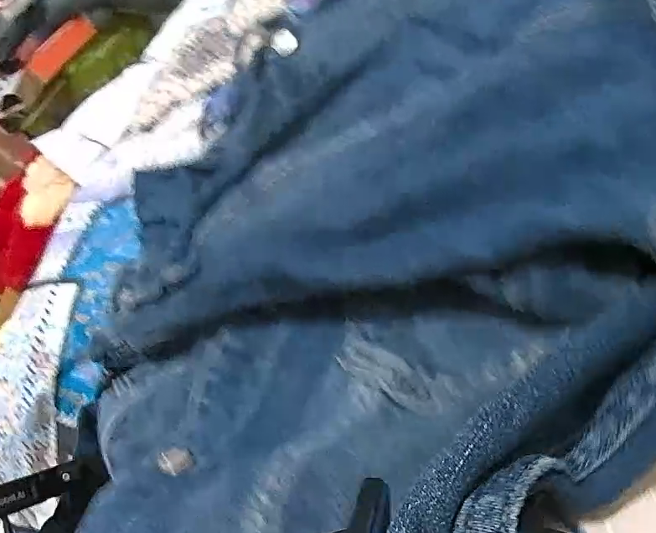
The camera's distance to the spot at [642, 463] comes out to 11.7 cm.
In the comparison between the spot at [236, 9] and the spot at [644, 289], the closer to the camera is the spot at [644, 289].
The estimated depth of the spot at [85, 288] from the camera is 47.9 cm.
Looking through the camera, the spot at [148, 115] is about 65.0 cm away.
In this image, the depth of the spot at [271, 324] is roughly 25.0 cm.
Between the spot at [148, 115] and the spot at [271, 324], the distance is 51.3 cm.
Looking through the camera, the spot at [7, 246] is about 68.3 cm away.
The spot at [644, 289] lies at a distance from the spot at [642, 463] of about 5.5 cm.
